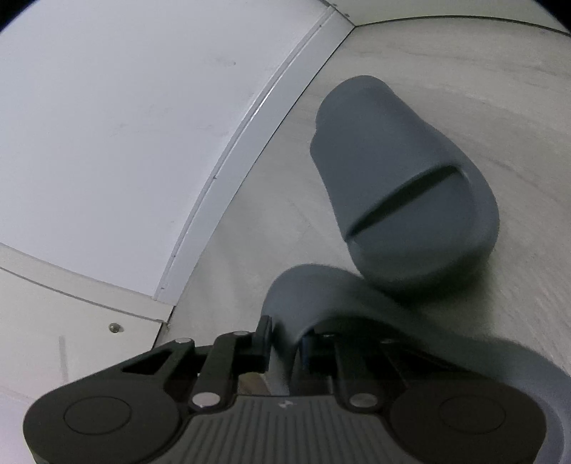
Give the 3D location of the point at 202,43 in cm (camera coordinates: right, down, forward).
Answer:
(-15.3, -35.6, 34.7)

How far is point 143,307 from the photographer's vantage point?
607mm

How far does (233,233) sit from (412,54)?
0.384 meters

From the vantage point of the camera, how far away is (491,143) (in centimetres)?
14.2

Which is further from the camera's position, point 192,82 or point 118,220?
point 118,220

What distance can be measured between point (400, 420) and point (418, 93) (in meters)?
0.274

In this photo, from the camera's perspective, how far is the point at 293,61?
15.71 inches

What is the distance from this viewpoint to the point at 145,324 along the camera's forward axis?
2.115 ft

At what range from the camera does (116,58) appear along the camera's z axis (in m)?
0.310

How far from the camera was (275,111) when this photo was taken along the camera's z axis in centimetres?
44.6

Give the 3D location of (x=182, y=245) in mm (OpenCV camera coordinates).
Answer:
(-232, -1, 544)

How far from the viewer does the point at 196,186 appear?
1.632 ft

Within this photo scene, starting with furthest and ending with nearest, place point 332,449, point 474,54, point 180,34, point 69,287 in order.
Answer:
1. point 69,287
2. point 180,34
3. point 474,54
4. point 332,449

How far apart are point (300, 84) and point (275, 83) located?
0.046 metres

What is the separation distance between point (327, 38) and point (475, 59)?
0.323m

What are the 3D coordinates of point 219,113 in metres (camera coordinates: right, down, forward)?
(-0.128, -0.243, 0.432)

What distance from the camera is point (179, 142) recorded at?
44.0 cm

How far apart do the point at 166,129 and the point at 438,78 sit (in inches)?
17.33

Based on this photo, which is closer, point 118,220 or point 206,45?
point 206,45

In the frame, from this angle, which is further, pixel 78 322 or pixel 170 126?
pixel 78 322

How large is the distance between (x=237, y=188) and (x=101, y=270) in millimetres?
388

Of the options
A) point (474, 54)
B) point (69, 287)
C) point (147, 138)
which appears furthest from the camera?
point (69, 287)

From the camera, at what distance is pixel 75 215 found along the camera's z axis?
0.439m
